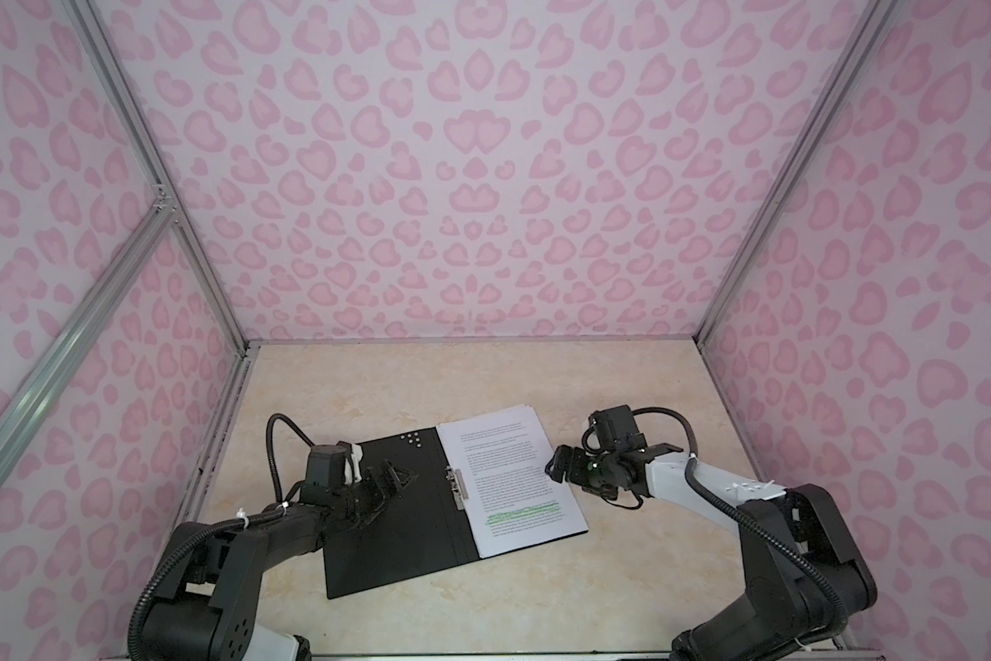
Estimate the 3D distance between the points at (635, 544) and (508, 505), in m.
0.241
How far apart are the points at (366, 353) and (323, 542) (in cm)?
60.4
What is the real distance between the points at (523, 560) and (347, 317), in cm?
70.6
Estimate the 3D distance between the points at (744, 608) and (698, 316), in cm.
85.8
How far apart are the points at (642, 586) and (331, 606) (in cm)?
54.4
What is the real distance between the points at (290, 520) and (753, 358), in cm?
103.6
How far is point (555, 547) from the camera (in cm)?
89.7
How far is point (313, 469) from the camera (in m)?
0.743
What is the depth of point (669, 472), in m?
0.631
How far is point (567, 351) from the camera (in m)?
1.214
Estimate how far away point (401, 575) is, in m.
0.868
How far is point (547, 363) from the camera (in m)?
1.195
